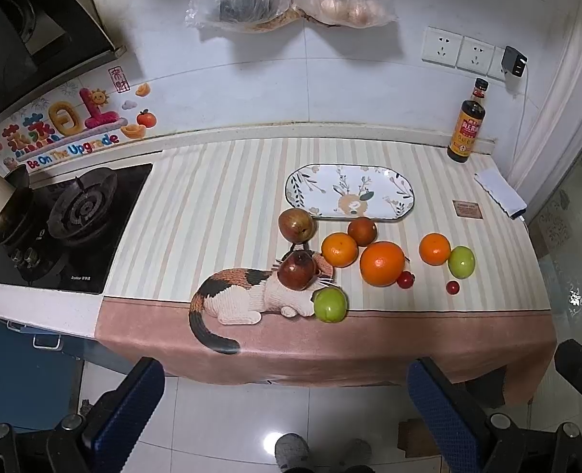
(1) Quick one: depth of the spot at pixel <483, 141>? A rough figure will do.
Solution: Approximately 0.70 metres.
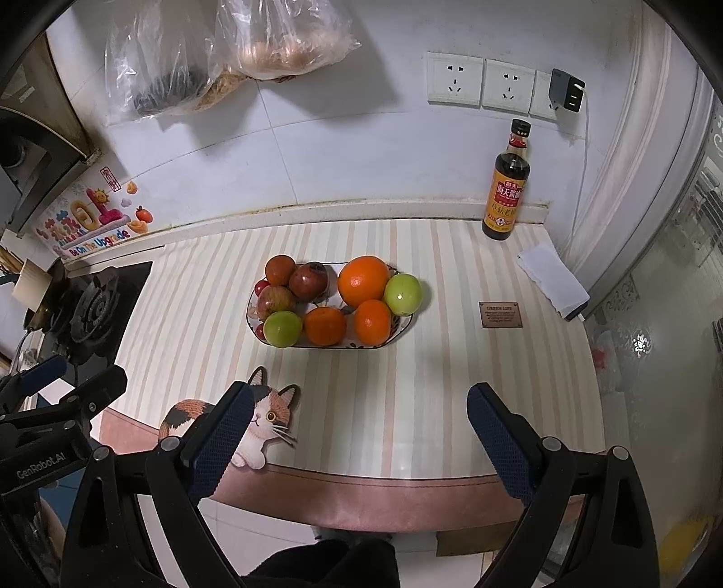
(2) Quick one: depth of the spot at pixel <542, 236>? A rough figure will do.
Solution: Approximately 0.50 metres.
